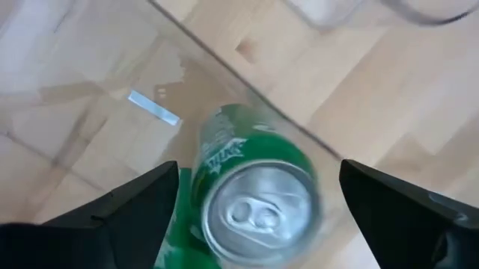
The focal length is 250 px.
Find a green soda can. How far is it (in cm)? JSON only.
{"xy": [257, 219], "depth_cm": 10.8}
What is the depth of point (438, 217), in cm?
6.3
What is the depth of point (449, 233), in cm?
6.1
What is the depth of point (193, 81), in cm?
21.3
